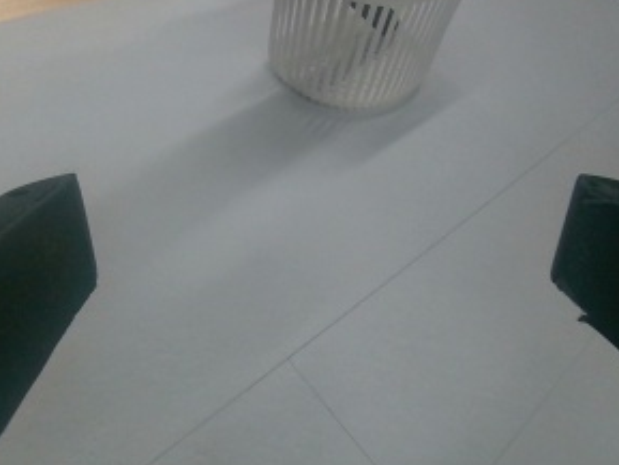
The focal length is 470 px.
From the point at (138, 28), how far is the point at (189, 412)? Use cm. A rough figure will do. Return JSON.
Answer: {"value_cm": 27}
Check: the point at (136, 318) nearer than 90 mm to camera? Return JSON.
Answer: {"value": false}
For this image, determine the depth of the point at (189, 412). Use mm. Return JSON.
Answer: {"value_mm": 194}
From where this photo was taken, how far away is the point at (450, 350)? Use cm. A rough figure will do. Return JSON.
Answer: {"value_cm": 23}
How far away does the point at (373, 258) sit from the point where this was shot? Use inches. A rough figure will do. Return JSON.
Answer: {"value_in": 10}
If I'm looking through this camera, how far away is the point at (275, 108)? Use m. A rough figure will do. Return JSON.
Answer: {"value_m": 0.31}
